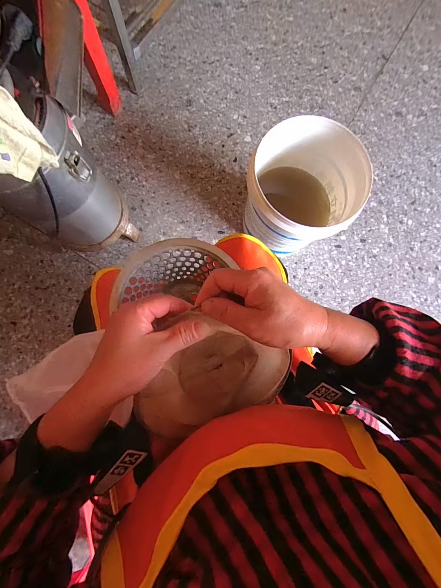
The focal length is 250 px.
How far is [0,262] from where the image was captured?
788 mm

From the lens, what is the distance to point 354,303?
2.771ft

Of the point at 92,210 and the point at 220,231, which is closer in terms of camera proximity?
the point at 92,210

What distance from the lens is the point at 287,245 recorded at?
699 millimetres

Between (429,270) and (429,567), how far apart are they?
995mm

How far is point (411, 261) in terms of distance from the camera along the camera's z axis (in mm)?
884

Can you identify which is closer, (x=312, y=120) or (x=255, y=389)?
(x=255, y=389)

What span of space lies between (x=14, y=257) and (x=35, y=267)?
0.073 metres

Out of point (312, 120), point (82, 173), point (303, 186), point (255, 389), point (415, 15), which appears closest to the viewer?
point (255, 389)

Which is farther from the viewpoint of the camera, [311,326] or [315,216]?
[315,216]

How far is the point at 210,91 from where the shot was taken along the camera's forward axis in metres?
0.898

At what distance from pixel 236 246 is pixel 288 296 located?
23.5cm

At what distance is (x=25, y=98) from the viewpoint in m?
0.403

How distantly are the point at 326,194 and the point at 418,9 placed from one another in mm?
989

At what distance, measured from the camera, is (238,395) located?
0.344 meters

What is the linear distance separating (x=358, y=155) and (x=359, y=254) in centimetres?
37.0

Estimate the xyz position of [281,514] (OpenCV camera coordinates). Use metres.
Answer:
(0.041, 0.149, 0.171)

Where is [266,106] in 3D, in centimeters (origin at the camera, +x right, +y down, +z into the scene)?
(16.5, -67.6, 91.6)

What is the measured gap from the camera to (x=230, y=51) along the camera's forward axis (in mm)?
921

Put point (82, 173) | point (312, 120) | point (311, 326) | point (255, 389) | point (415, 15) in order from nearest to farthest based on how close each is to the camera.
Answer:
point (311, 326)
point (255, 389)
point (82, 173)
point (312, 120)
point (415, 15)

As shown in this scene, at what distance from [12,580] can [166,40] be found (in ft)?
4.323

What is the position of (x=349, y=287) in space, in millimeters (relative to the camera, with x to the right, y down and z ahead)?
(433, -22, 853)

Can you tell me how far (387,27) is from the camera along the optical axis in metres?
0.979
